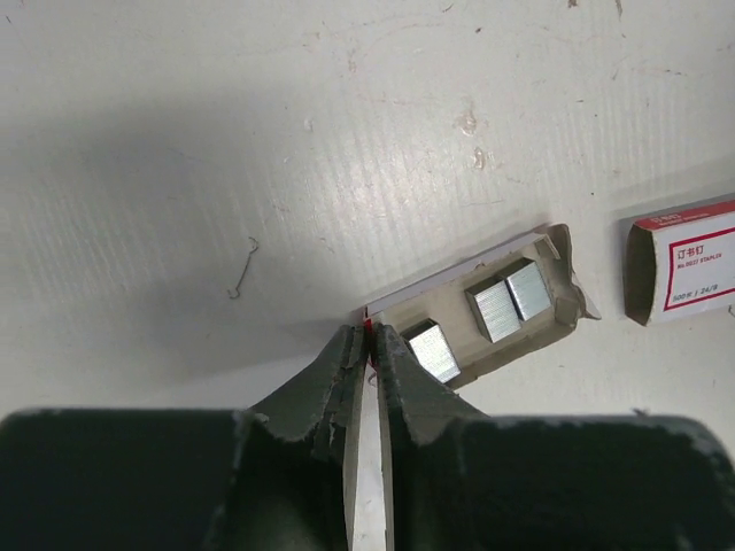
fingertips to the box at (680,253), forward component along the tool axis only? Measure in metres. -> That'd be 0.029 m.
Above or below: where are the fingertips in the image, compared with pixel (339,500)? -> The fingertips appear above pixel (339,500) in the image.
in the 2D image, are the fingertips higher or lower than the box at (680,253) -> The fingertips are lower in the 2D image.
